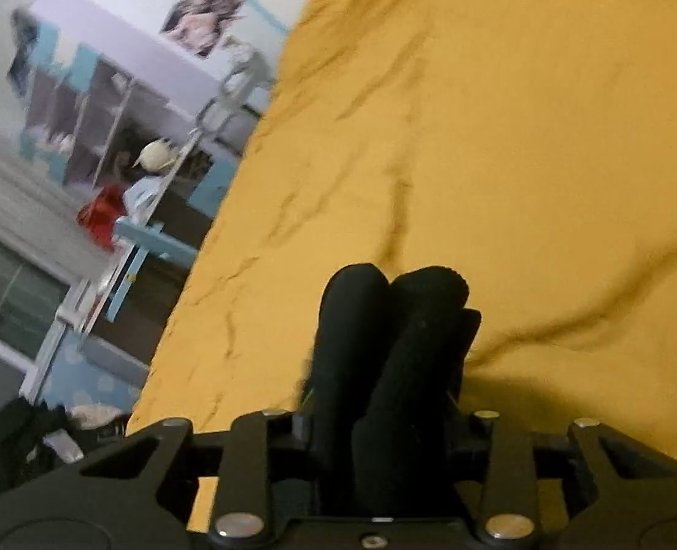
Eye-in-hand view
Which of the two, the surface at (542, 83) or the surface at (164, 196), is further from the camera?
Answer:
the surface at (164, 196)
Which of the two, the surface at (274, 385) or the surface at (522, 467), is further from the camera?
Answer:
the surface at (274, 385)
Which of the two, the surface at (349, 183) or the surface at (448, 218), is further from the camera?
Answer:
the surface at (349, 183)
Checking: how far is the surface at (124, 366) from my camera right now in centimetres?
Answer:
221.4 cm
